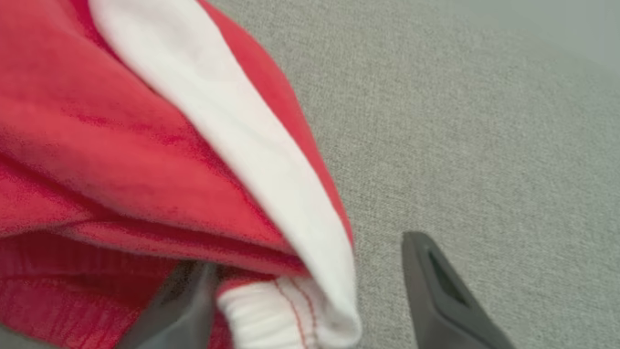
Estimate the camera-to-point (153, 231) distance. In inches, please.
Estimated at 3.8 in.
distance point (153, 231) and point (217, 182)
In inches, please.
My estimate is 0.7 in.
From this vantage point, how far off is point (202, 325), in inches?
I'd estimate 3.4 in.
